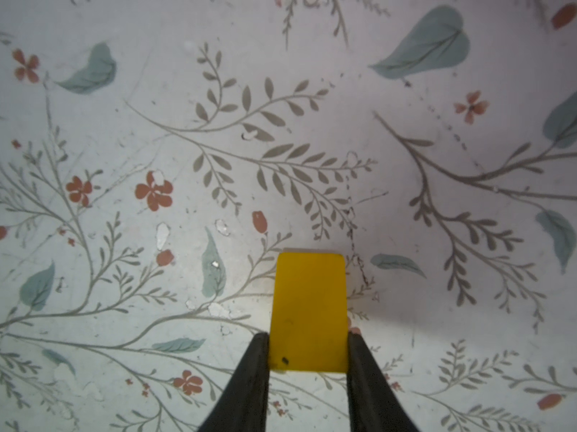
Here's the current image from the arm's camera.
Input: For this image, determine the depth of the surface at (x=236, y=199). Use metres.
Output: Around 0.108 metres.
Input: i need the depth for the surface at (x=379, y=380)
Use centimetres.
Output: Around 6.8 centimetres.
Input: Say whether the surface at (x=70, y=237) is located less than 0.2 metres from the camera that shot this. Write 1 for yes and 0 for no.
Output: 1
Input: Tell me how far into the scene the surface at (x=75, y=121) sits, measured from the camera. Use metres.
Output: Depth: 0.111 metres.
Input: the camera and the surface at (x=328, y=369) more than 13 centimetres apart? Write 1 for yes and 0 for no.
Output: 0
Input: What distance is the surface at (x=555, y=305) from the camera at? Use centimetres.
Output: 9.6 centimetres from the camera.
